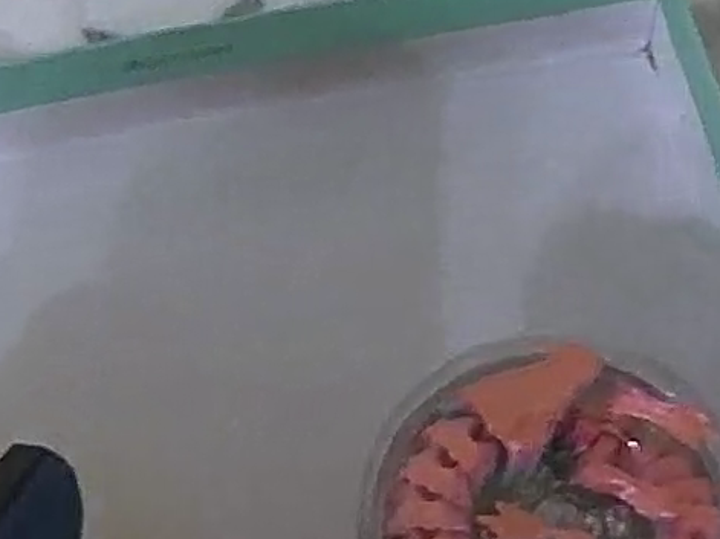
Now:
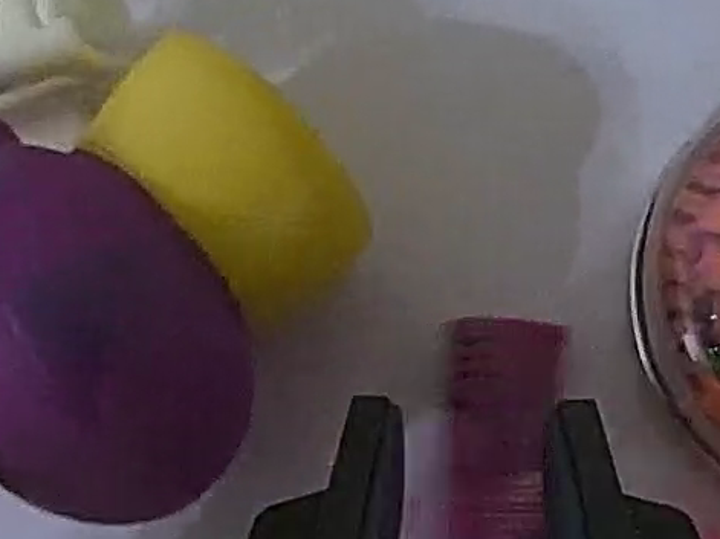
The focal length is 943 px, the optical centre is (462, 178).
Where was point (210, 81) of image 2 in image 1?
out of view
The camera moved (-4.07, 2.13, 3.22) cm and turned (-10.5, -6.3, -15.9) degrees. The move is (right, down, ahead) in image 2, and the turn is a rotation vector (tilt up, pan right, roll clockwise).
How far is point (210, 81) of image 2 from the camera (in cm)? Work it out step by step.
Same point in image 1: out of view, so can't triangulate
Estimated depth ≈ 12.3 cm
